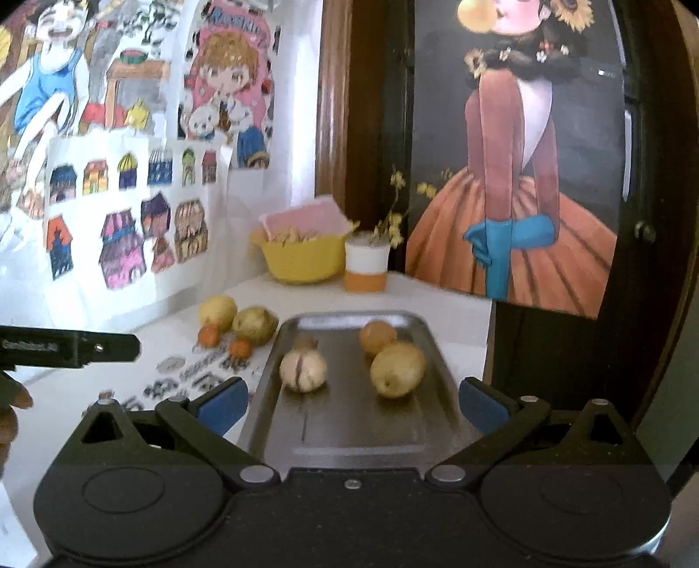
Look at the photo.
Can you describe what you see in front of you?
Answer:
Your gripper is facing a white table with a tray holding some round produce, more produce beside it, and colorful drawings and a large painting of a woman behind.
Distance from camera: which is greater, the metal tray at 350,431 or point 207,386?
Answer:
Point 207,386 is the farther one.
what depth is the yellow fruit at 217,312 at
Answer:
Estimated at 42.5 cm.
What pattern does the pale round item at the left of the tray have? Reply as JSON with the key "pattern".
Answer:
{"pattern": "stripes"}
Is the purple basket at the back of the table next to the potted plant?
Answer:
Yes, but the basket is yellow.
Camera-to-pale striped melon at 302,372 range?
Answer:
It's roughly 32.0 cm from the lens.
